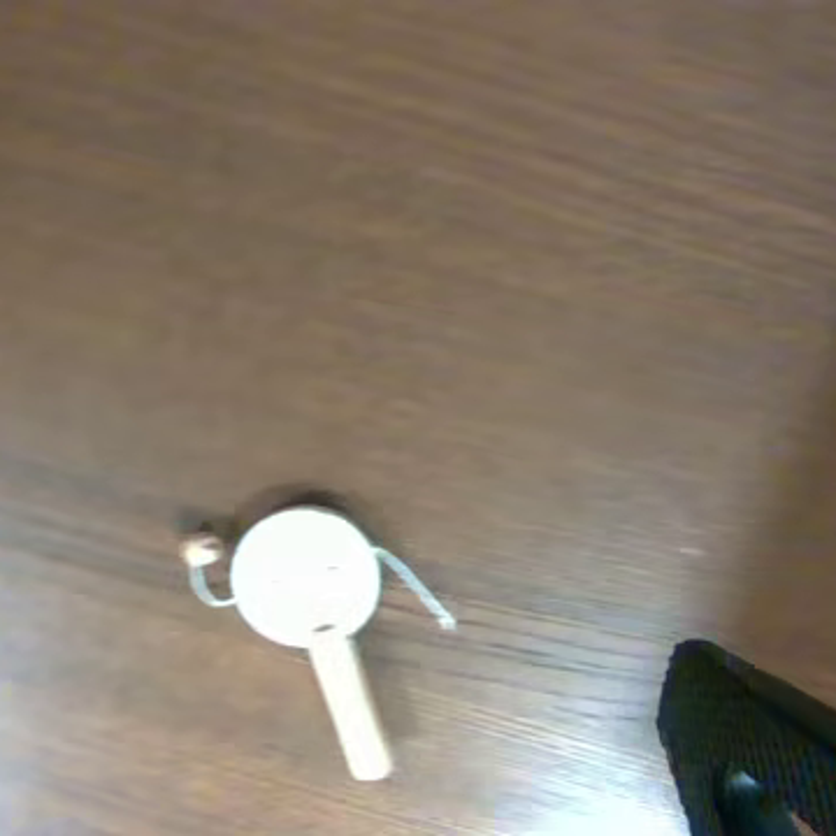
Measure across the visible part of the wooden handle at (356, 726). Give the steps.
Real span: about 5.6 cm
Edge pixels: (327, 636), (374, 779)
Apparent span = sqrt((374 - 327)^2 + (779 - 636)^2) = 151 px
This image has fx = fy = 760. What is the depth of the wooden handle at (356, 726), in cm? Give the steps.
Distance from the camera = focal length * real span / apparent span = 760 * 5.6 / 151 = 28.2 cm
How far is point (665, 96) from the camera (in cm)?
24.5
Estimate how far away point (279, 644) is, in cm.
28.1
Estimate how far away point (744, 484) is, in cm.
26.2
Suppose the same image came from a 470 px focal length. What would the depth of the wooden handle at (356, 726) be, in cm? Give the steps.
Distance from the camera = focal length * real span / apparent span = 470 * 5.6 / 151 = 17.4 cm
